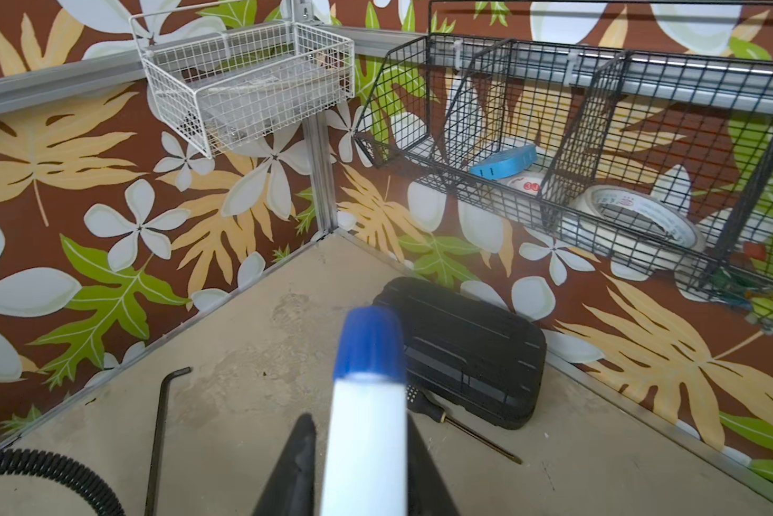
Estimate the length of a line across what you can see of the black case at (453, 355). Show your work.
True span ~ 14.4 cm
Edge pixels: (435, 393), (480, 301)
Span in the image = sqrt((480 - 435)**2 + (393 - 301)**2) = 102 px
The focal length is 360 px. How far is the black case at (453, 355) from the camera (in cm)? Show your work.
Distance from the camera = focal length * true span / span in the image = 360 * 14.4 / 102 = 50.8 cm
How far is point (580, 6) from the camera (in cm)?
35.0
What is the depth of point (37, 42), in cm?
42.0
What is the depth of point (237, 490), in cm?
43.8
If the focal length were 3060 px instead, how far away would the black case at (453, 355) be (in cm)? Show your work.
Distance from the camera = focal length * true span / span in the image = 3060 * 14.4 / 102 = 432.0 cm
